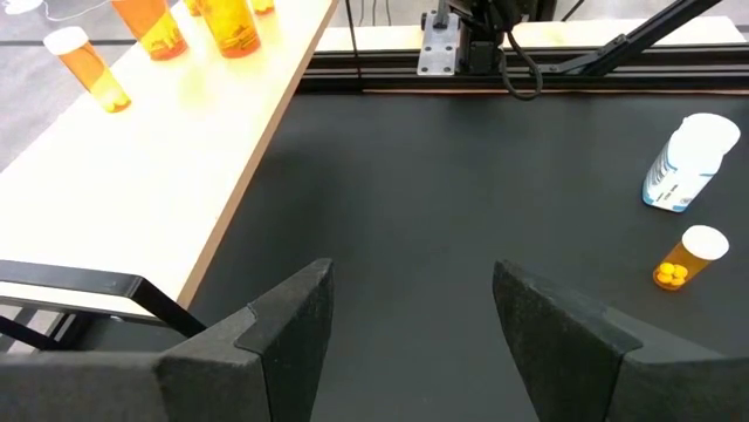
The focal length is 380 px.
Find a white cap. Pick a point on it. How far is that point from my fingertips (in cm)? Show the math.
Where the fingertips would meet: pixel (412, 281), depth ≈ 11.0 cm
White cap: pixel (703, 240), depth ≈ 27.8 cm
Forward = object depth − fingertip depth = 27.8 − 11.0 = 16.8 cm
Right of the fingertips ≈ 23.2 cm
Down from the fingertips ≈ 0.0 cm
Distance = √(forward² + right² + down²) = √(16.8² + 23.2² + 0.0²) = 28.6 cm
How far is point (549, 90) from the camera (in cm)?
49.1
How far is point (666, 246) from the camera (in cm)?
34.3
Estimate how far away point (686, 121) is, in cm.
32.3
